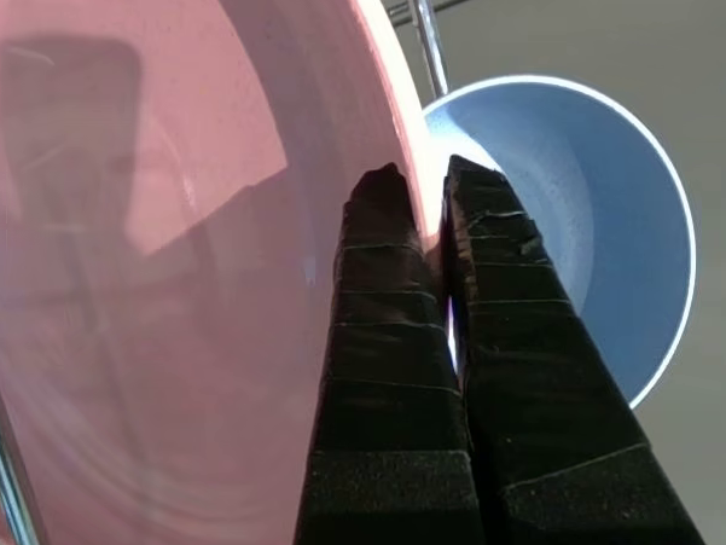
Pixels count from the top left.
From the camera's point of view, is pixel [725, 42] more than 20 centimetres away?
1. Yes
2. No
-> 1
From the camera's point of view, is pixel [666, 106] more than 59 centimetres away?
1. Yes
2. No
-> 2
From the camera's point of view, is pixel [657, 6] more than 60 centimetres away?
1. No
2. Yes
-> 1
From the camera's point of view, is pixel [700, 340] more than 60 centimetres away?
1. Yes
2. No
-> 2
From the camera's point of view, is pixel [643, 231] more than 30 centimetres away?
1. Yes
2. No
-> 2
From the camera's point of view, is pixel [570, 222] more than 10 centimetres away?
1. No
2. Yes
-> 2
